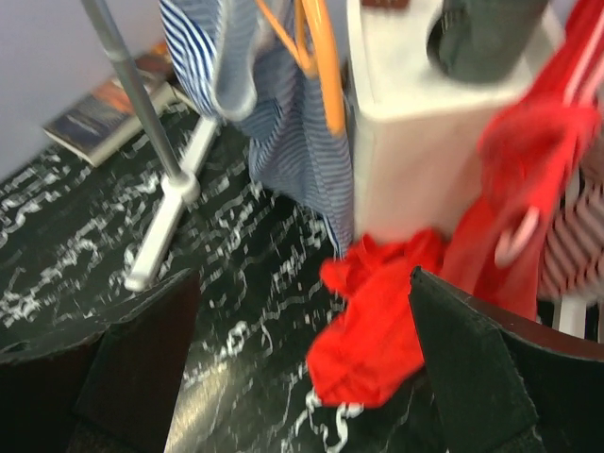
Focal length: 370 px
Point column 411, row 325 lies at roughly 0.451 m from the camera.
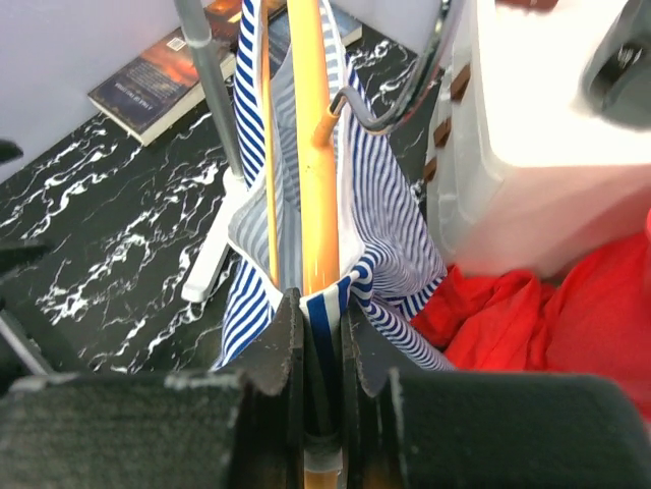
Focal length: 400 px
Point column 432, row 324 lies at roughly 0.480 m from the camera.
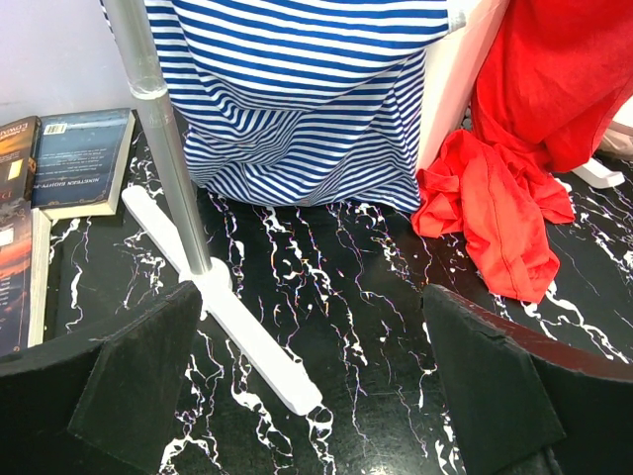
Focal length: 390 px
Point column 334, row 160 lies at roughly 0.412 m from the camera.
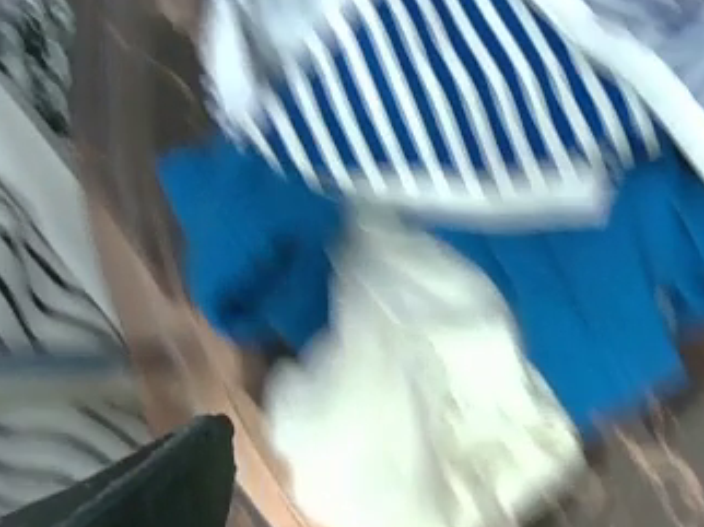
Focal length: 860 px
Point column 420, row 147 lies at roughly 0.262 m from the camera.
